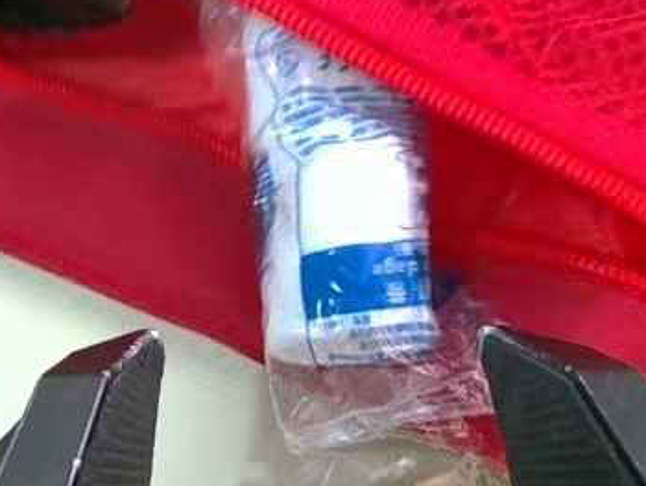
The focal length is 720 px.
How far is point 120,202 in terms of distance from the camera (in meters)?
0.14

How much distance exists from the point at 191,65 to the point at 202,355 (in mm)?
58

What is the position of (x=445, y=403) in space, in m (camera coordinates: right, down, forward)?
(0.020, 0.026, 0.117)

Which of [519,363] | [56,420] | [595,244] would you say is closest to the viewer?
[56,420]

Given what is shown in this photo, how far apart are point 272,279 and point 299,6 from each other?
0.04 metres

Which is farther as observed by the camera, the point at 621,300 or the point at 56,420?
the point at 621,300

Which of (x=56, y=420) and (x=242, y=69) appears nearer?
(x=56, y=420)

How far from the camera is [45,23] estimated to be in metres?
0.14

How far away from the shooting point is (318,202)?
118 millimetres

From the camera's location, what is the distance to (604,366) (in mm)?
82

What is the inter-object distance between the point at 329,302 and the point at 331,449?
2.8 cm

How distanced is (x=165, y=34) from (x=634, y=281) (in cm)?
9.9

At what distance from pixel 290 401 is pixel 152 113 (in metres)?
0.07

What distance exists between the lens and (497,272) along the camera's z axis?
0.14 metres

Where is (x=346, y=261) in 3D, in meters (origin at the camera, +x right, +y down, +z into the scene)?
(0.003, 0.003, 0.115)

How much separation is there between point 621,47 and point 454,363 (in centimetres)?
6.6

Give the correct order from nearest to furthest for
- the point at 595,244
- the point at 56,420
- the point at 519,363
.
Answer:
the point at 56,420, the point at 519,363, the point at 595,244

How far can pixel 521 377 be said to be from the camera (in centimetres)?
9.6

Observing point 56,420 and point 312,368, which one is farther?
point 312,368

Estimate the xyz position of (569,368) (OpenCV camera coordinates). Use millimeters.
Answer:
(27, 14, 81)

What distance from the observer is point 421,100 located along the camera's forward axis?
12.0 centimetres

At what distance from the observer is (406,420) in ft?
0.39

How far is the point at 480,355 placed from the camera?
0.385 feet
